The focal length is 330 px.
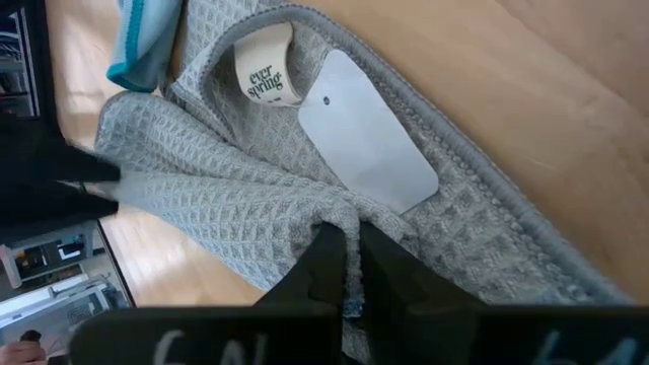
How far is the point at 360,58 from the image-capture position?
102 mm

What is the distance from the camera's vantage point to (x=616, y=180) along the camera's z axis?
0.068m

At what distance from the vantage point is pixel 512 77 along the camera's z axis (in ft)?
0.248

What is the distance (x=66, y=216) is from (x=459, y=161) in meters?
0.199

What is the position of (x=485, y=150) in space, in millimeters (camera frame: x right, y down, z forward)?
(41, -8, 83)

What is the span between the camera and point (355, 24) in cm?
10.1

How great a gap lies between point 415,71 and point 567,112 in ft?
0.124

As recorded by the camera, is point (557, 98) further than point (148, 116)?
No

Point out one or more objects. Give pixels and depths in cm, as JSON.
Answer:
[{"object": "white tag", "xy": [370, 147], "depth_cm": 10.5}, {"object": "small printed label", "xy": [266, 74], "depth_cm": 12.4}]

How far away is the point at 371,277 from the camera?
7.9cm

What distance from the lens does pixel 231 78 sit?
15.2cm

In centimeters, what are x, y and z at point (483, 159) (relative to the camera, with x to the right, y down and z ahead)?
(4.1, -0.6, 8.4)

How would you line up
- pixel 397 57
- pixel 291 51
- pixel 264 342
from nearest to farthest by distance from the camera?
pixel 264 342, pixel 397 57, pixel 291 51

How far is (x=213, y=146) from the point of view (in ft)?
0.521

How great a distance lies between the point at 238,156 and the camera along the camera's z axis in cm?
15.1

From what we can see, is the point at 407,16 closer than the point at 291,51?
Yes

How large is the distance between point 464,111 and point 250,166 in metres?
0.092
